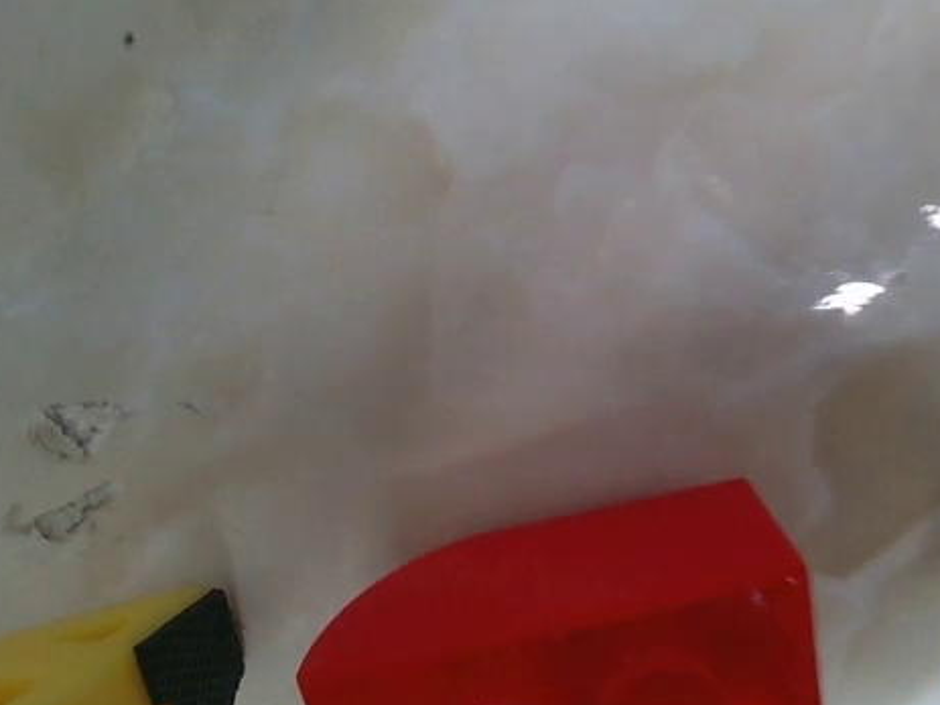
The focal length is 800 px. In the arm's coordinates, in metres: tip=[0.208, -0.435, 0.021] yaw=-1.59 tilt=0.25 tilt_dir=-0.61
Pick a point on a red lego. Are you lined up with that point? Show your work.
Red lego: at (583, 673)
Going straight down, the gripper lands at: (596, 635)
Offset right in the picture ~ -0.004 m
Offset up in the picture ~ 0.007 m, ignoring height (the point only appears below the landing spot because of the viewpoint)
Picture right, in the arm's axes = (cos(yaw), sin(yaw)) = (cos(-1.59), sin(-1.59)) = (-0.019, -1.000)
Picture up, in the arm's axes = (-sin(yaw), cos(yaw)) = (1.000, -0.019)
Move = offset right * picture right + offset up * picture up = -0.004 * (-0.019, -1.000) + 0.007 * (1.000, -0.019) = (0.007, 0.004) m
Goal = tip + move = (0.208, -0.435) + (0.007, 0.004) = (0.215, -0.431) m
Distance to move = sqrt(0.007**2 + 0.004**2) = 0.008 m
Lined up (within 0.02 m)? 0.008 < 0.02, so yes
